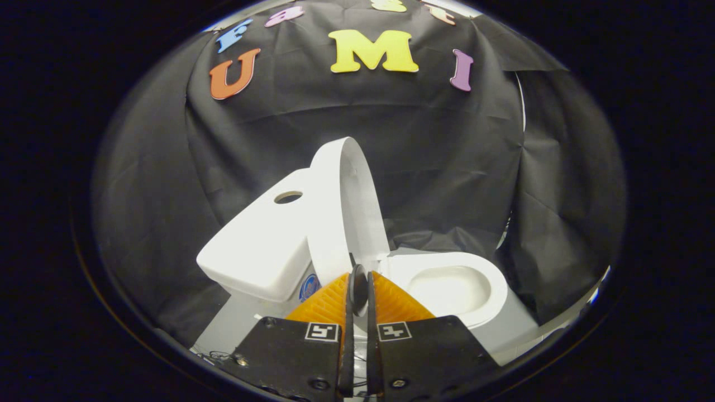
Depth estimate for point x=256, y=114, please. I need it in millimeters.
Maybe 627 mm.
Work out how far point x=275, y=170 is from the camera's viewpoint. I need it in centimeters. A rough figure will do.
Approximately 81 cm.
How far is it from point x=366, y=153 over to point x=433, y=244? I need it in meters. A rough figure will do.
That's roughly 0.80 m.
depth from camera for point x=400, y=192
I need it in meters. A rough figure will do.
It's 1.00 m away.
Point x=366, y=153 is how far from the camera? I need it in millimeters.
I'd say 842 mm.
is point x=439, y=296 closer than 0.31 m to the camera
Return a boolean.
False
